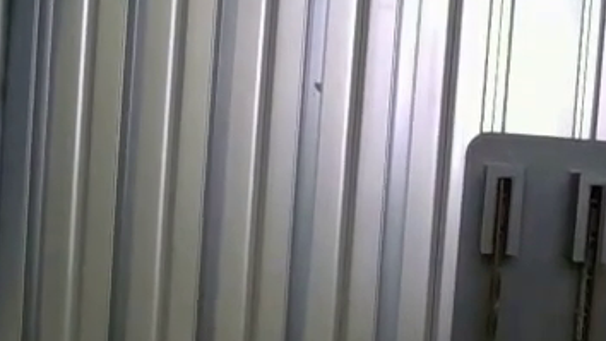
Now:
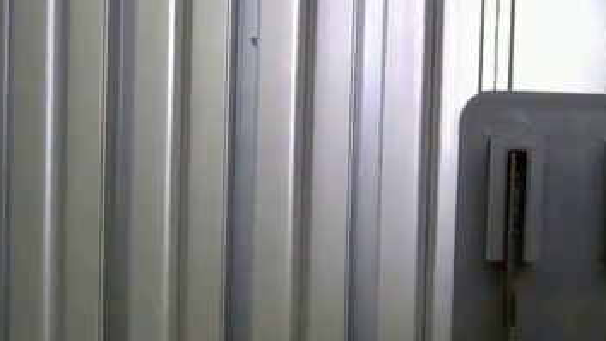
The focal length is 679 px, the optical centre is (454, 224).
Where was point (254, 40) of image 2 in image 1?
[318, 86]
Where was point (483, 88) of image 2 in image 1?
[483, 129]
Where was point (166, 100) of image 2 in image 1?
[253, 128]
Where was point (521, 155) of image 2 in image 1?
[507, 181]
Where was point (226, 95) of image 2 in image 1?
[297, 126]
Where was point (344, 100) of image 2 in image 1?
[383, 134]
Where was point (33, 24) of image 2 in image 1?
[157, 69]
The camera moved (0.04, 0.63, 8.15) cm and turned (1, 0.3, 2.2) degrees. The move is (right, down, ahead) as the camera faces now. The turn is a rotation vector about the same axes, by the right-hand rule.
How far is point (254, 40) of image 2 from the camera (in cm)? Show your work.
Same point in image 1: (318, 86)
Lens distortion: small
Without the rotation = (318, 86) rotated by (-1, -0.3, -2.2) degrees = (310, 104)
Shift in y = 104 - 40 = 64 px
Pixels from centre = 104 - 224 = -120 px
Depth = (focal length × move down - pixels from centre × move ahead) / shift = (679 × 0.63 - (-120) × 8.15) / 64 = (427.77 - (-978)) / 64 = 1405.77 / 64 = 22.0 cm
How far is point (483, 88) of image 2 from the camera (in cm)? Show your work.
Same point in image 1: (483, 129)
Lens distortion: small
Without the rotation = (483, 129) rotated by (-1, -0.3, -2.2) degrees = (476, 140)
Shift in y = 140 - 88 = 52 px
Pixels from centre = 140 - 224 = -84 px
Depth = (focal length × move down - pixels from centre × move ahead) / shift = (679 × 0.63 - (-84) × 8.15) / 52 = (427.77 - (-684.6)) / 52 = 1112.37 / 52 = 21.4 cm
